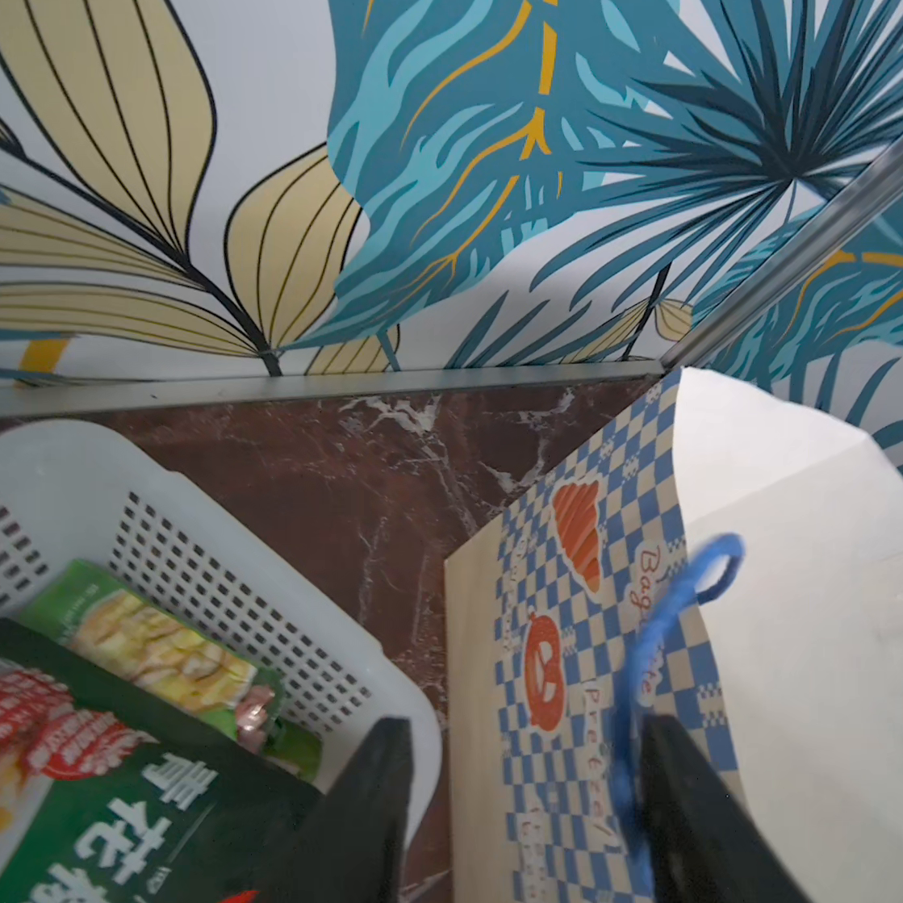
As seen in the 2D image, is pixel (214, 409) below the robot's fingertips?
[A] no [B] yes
A
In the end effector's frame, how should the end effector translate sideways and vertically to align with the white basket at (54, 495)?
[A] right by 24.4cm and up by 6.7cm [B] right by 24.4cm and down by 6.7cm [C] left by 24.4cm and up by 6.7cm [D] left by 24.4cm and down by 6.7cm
D
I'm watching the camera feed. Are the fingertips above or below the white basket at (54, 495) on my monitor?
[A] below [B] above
A
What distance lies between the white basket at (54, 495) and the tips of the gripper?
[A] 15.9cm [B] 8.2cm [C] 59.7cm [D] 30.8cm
D
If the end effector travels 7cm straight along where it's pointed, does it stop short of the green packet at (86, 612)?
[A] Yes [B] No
A
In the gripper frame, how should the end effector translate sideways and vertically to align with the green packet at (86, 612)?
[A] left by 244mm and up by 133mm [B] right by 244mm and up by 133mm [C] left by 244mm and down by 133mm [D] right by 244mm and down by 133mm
C
